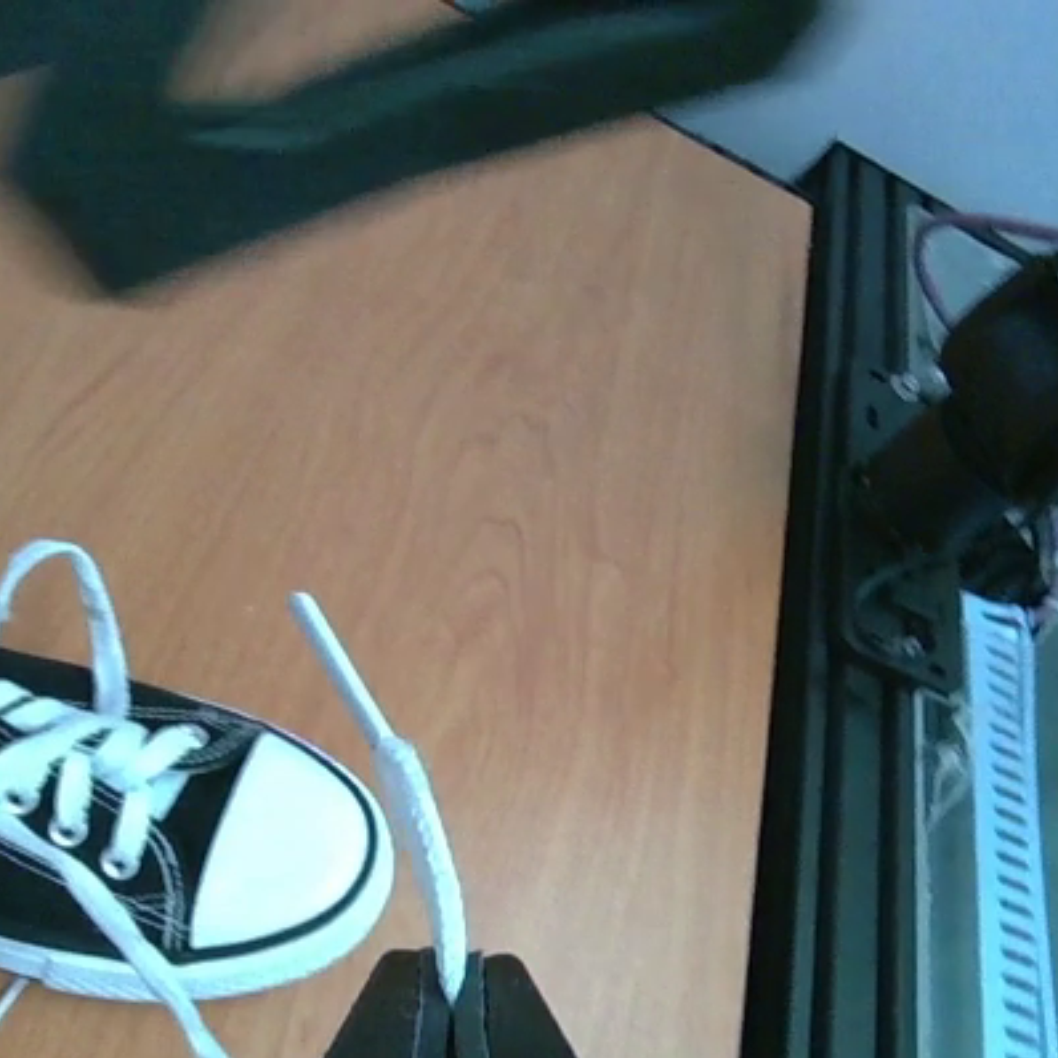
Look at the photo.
From the camera's view, which side of the sneaker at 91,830 should I push, right or left, to slide it toward the white toe cap at 291,849? left
Moving from the white toe cap at 291,849 to the sneaker, does the horizontal pixel coordinate increase? no
